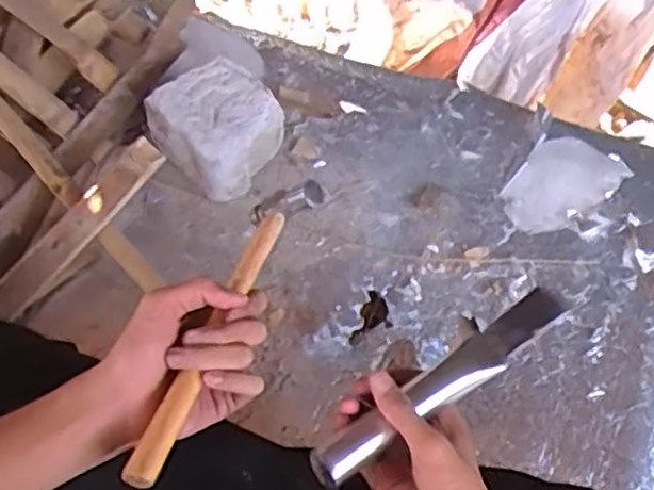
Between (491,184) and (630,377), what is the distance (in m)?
0.267

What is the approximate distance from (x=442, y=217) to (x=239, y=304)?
0.349m

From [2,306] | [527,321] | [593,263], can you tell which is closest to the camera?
[527,321]

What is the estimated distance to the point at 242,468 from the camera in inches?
21.56

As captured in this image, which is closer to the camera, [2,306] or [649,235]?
[2,306]

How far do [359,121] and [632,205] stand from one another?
0.330 meters

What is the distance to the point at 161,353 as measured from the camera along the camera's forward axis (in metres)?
0.525

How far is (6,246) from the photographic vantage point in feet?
2.399

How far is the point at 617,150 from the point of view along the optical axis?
88.6 cm

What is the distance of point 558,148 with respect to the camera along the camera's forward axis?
0.888m

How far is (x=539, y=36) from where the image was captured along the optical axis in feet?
4.337

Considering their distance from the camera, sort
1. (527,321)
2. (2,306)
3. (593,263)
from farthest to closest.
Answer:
(593,263), (2,306), (527,321)

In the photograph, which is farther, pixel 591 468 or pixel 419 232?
pixel 419 232

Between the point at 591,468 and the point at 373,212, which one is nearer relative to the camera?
the point at 591,468

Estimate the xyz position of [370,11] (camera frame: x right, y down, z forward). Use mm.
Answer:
(94, -497, 1617)

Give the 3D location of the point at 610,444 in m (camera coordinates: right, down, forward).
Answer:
(0.265, 0.186, 0.676)

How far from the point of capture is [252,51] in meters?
0.953

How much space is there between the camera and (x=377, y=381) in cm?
54.2

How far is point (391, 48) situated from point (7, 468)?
1.284 m

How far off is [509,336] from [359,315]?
181mm

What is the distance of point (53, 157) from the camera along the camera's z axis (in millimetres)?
783

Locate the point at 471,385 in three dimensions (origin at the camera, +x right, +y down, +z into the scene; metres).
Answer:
(0.114, 0.111, 0.580)

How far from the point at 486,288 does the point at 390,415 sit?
291 mm
